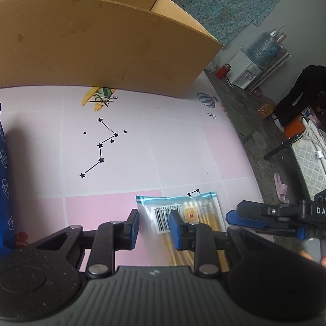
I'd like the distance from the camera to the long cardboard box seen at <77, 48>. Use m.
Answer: 0.169 m
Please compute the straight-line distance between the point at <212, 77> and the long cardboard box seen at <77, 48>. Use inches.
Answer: 67.7 in
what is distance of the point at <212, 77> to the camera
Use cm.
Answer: 163.4 cm
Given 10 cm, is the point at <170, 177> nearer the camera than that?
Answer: no
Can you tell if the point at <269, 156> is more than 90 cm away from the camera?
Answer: yes
